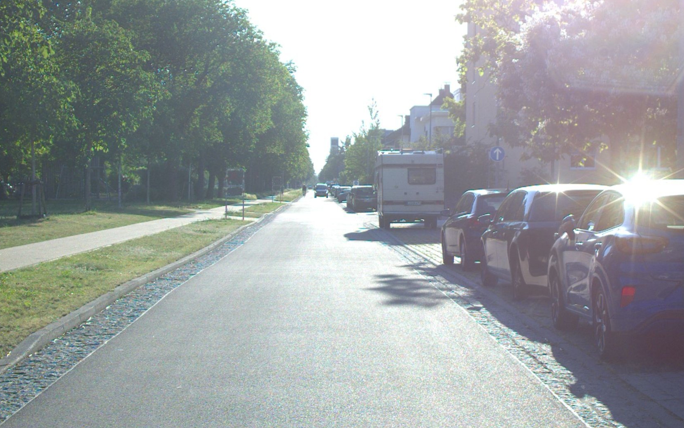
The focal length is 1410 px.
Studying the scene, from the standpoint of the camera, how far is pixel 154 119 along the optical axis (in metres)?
61.8

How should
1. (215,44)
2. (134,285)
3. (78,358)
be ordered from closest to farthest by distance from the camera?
1. (78,358)
2. (134,285)
3. (215,44)

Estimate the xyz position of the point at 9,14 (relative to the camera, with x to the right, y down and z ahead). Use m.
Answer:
(-5.74, -3.42, 24.36)

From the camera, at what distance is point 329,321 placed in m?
15.2

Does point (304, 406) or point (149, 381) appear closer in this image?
point (304, 406)

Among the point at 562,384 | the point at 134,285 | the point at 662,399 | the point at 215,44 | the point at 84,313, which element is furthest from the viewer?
the point at 215,44

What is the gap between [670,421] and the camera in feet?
31.2

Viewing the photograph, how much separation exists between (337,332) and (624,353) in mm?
3299

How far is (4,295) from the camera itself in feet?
56.4

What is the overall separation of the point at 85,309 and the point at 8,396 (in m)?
5.59

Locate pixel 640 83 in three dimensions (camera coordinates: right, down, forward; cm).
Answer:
(606, -264, 2868)

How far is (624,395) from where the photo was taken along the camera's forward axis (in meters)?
10.6

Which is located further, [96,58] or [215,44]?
[215,44]

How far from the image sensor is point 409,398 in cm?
1007

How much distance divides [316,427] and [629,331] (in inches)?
147

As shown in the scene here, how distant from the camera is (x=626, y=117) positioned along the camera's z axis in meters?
34.4

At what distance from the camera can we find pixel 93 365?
1196 centimetres

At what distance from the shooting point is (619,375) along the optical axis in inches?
453

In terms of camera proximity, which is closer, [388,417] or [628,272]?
[388,417]

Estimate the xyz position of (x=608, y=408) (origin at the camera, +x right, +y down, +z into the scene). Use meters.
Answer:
(1.89, 1.37, 10.04)

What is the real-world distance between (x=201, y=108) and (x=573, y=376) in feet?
228

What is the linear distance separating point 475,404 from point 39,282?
1014cm

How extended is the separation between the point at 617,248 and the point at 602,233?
3.74 feet
